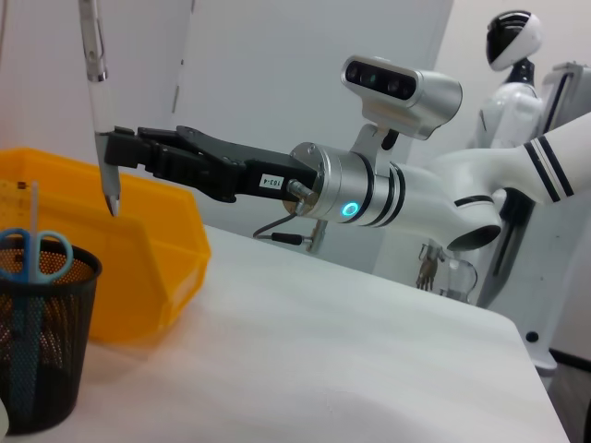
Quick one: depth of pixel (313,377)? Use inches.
20.3
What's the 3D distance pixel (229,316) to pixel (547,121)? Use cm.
169.5
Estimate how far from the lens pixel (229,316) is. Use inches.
23.6
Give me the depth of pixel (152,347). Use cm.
49.9
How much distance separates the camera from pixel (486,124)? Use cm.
189.5
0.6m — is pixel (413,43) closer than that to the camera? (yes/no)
No
